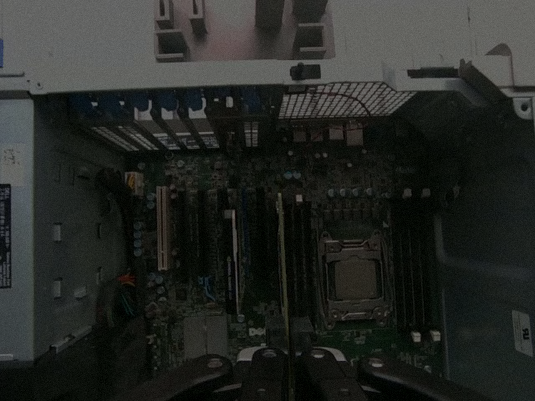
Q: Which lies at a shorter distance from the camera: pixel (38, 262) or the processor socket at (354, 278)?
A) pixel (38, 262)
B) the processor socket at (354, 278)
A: A) pixel (38, 262)
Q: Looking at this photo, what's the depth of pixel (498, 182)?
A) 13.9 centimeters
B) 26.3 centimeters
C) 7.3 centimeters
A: B) 26.3 centimeters
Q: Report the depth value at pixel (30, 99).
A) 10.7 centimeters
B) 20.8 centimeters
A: B) 20.8 centimeters
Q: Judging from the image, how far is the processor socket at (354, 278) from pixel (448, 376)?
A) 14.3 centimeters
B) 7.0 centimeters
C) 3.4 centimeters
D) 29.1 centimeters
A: A) 14.3 centimeters
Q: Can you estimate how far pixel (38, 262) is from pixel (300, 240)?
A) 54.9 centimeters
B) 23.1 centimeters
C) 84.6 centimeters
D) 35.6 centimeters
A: B) 23.1 centimeters
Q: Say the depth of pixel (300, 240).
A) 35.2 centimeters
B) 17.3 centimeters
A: A) 35.2 centimeters
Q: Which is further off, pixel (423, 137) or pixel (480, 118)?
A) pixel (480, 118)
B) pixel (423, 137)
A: B) pixel (423, 137)
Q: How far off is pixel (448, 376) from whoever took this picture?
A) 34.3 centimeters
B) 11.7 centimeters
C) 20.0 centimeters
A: A) 34.3 centimeters
